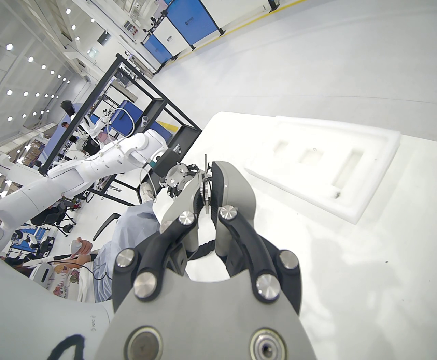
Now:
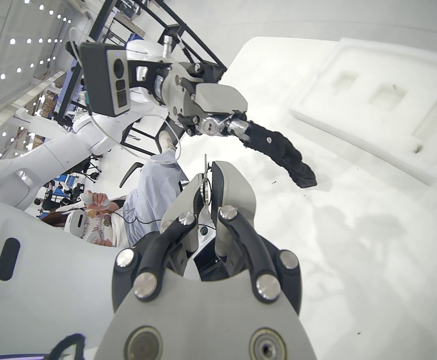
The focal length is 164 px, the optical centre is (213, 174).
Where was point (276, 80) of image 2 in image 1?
[236, 144]
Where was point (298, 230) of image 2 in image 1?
hidden
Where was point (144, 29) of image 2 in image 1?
[137, 95]
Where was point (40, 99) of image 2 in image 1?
[25, 147]
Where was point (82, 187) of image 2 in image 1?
[52, 241]
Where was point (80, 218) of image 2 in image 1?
[46, 272]
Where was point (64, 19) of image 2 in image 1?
[63, 79]
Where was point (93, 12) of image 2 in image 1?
[92, 76]
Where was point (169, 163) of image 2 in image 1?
[147, 213]
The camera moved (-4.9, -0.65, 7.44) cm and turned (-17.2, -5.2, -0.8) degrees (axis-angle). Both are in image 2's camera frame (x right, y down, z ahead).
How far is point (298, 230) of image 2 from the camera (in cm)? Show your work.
Match in image 1: hidden, so can't triangulate
Estimated depth ≈ 35.9 cm
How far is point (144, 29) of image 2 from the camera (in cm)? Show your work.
Match in image 1: (137, 95)
Lens distortion: too large to triangulate
Estimated depth ≈ 375.0 cm
